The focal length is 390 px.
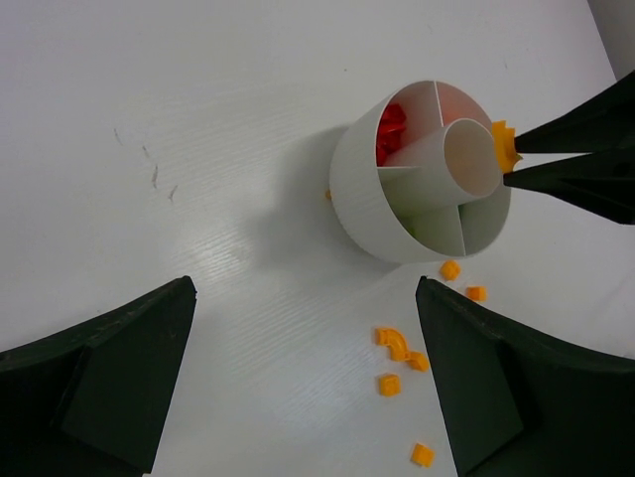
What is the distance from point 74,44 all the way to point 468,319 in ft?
1.09

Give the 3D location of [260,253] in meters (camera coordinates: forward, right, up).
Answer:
(0.328, -0.051, -0.013)

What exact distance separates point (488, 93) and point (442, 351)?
463 millimetres

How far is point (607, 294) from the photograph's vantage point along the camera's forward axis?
55.4 cm

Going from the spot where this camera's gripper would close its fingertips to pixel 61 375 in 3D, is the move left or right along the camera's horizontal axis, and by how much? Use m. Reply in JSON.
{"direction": "left", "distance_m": 0.044}

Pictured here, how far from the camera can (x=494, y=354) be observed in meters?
0.08

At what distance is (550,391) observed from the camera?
6.4cm

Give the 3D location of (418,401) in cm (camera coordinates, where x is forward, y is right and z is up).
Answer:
(38.1, 9.5, -16.0)

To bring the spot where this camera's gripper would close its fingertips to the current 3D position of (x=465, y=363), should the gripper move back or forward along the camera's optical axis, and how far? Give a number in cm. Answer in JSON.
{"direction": "back", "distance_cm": 4.8}

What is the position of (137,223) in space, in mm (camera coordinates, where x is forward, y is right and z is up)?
(288, -137, 12)

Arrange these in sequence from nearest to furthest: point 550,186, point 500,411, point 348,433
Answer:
point 500,411 → point 550,186 → point 348,433

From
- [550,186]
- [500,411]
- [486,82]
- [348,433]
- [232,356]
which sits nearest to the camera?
[500,411]

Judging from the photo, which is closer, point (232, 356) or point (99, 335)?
point (99, 335)

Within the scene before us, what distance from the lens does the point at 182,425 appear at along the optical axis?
28.3cm

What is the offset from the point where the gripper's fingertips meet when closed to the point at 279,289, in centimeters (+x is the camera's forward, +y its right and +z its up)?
(18.2, -2.9, -2.5)

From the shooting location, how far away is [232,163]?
0.33 meters

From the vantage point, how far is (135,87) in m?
0.30

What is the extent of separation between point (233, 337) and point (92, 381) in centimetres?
23.0

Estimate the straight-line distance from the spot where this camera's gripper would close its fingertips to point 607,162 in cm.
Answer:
17.8

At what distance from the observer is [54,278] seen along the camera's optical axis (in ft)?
0.85

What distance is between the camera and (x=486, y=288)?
443mm

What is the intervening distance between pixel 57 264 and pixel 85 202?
0.05 meters

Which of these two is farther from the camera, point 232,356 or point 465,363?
point 232,356

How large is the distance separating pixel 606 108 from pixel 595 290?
42.5cm

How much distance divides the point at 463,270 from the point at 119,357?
0.40 metres

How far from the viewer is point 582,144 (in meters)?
0.25
